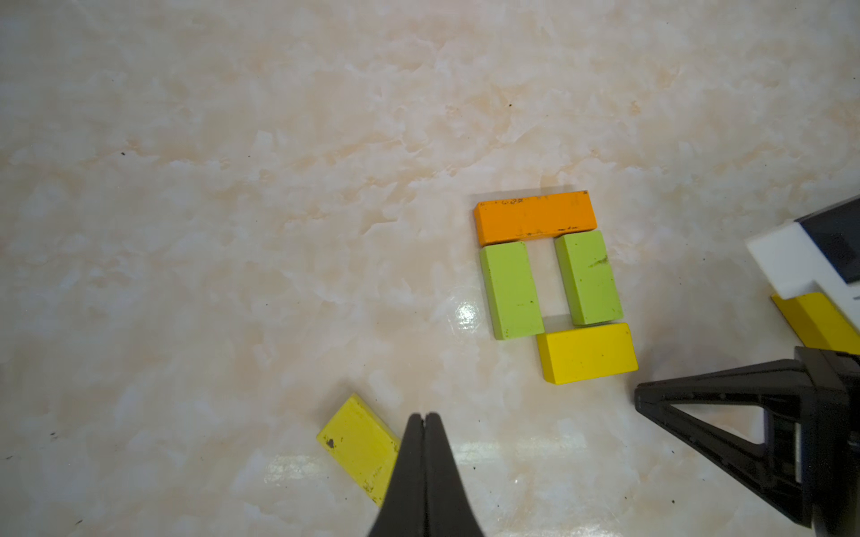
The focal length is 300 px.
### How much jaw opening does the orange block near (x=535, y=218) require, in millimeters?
Approximately 30 mm.

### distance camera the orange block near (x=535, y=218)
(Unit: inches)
Approximately 8.5 in.

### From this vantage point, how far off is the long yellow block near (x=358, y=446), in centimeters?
That's 17.2 cm.

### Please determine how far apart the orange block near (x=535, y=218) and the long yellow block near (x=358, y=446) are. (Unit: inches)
Approximately 7.0 in.

